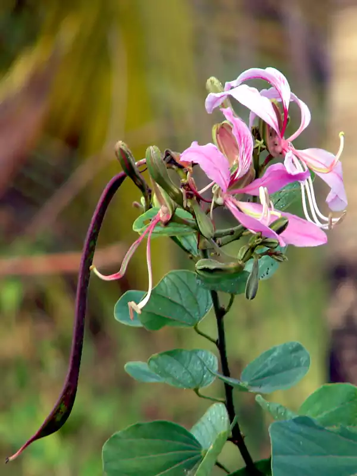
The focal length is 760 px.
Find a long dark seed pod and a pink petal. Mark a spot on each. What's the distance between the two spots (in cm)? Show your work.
Long dark seed pod: pixel (79, 322), depth ≈ 45.0 cm
Pink petal: pixel (273, 180), depth ≈ 43.0 cm
Offset across the image ≈ 14.0 cm
Depth offset = 45.0 - 43.0 = 2.0 cm
Straight-line distance = √(offset across the image² + depth offset²) = √(14.0² + 2.0²) = 14.1 cm
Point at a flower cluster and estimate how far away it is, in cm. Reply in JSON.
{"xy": [244, 173], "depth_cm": 43.5}
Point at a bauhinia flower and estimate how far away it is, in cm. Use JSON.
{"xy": [285, 145], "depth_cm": 45.3}
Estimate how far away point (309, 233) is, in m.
0.433
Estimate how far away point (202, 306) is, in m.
0.483
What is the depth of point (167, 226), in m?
0.433
